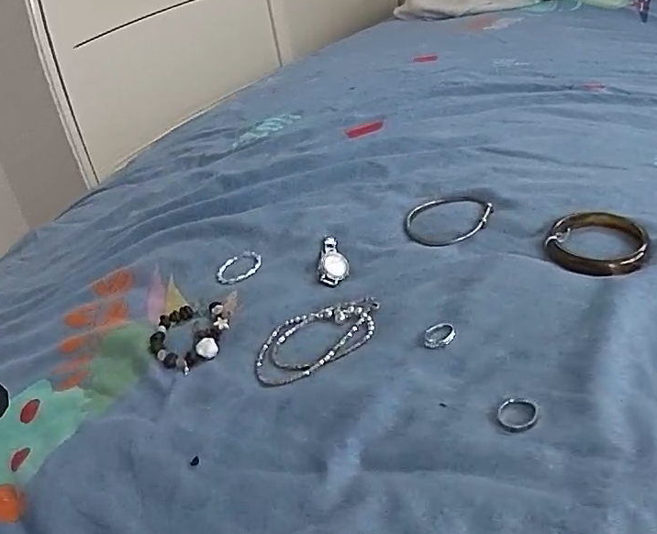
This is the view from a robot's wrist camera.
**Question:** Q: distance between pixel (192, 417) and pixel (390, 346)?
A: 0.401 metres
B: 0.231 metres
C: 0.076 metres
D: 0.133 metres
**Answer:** D

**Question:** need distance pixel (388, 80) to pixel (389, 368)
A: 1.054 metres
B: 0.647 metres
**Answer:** B

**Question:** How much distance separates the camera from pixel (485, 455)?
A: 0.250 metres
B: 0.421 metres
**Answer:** A

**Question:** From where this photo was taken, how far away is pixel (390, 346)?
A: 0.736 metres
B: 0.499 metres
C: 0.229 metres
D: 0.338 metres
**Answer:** D

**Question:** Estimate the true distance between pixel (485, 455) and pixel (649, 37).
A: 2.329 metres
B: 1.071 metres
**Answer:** B

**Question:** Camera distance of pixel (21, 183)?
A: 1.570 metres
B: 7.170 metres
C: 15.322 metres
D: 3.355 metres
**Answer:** A

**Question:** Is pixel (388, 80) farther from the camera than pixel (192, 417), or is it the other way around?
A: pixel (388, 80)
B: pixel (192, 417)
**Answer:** A

